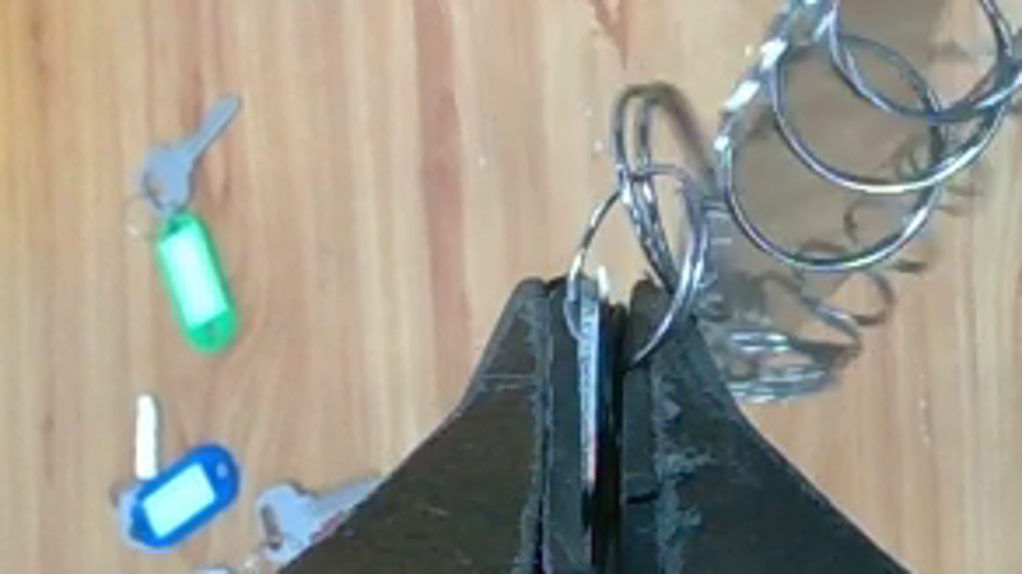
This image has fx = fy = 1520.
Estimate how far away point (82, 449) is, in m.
0.536
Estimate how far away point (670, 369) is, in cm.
11.8
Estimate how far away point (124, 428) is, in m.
0.527
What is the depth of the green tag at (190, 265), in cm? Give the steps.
Actual span: about 4.6 cm
Edges: (174, 218), (218, 347)
Span in the image = sqrt((218 - 174)^2 + (347 - 218)^2) = 136 px
Depth = focal length * actual span / span in the image = 1520 * 4.6 / 136 = 51.4 cm
